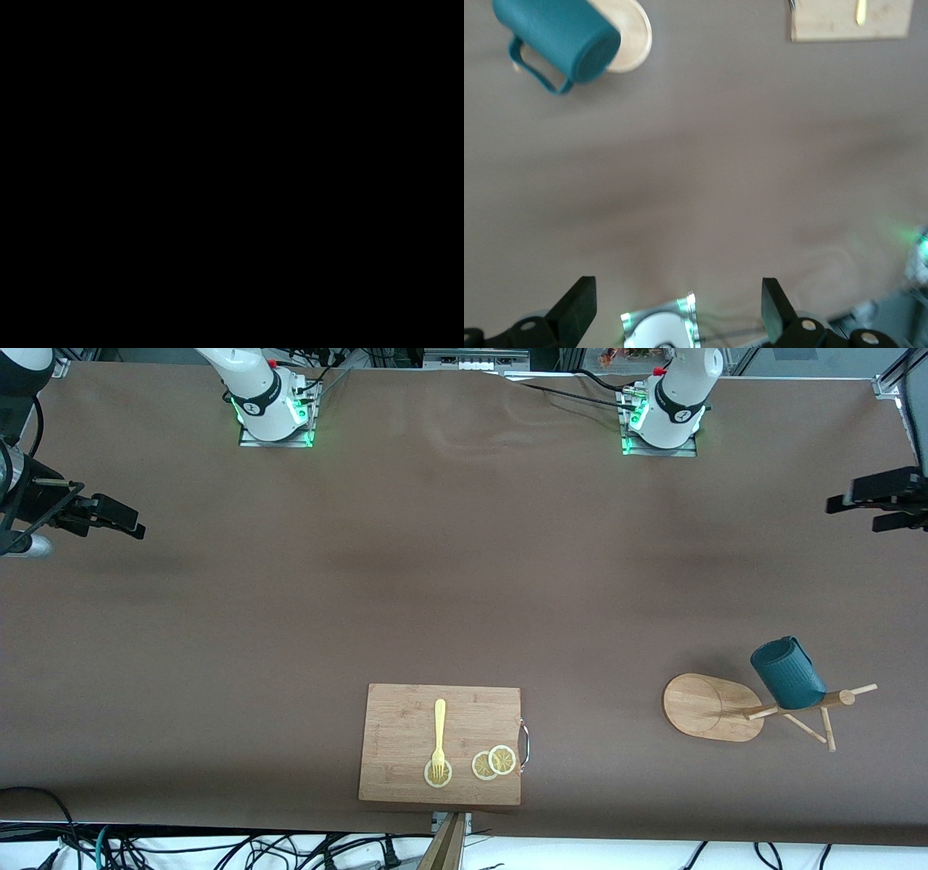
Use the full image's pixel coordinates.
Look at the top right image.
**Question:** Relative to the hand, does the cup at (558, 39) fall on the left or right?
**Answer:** Left

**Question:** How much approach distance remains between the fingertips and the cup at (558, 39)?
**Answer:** 0.135 m

